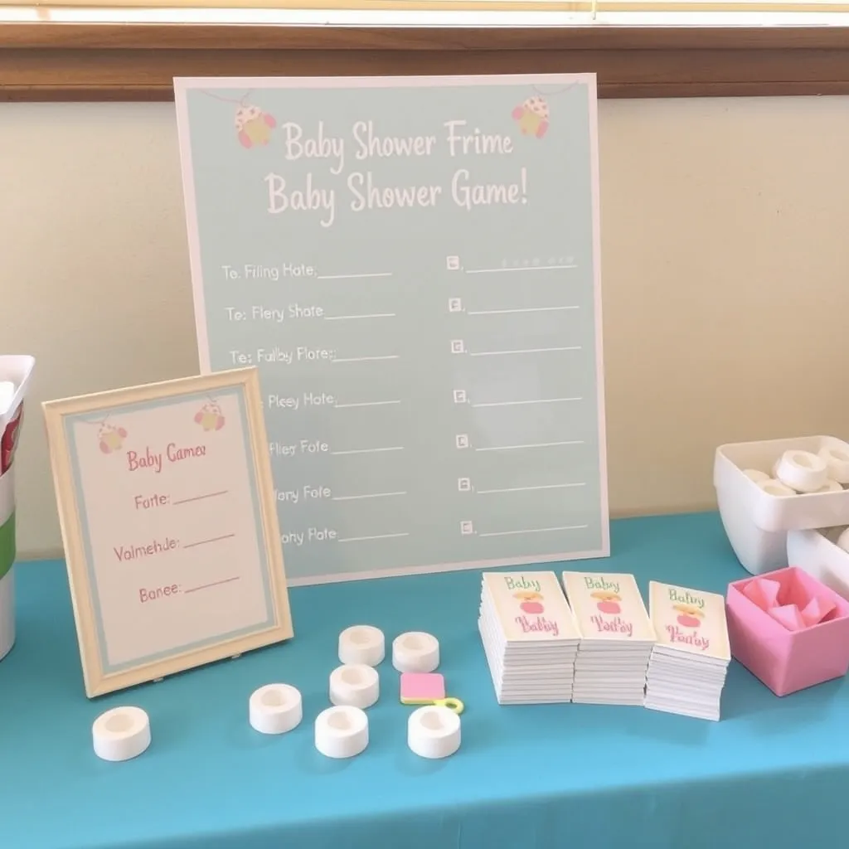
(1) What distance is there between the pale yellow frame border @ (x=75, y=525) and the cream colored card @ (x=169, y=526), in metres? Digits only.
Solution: 0.08
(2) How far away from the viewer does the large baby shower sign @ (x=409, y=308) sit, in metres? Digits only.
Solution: 1.31
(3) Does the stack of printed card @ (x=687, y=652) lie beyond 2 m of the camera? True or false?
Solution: false
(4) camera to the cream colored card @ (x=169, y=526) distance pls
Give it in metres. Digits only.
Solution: 1.19
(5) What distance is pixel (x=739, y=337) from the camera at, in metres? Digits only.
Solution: 1.50
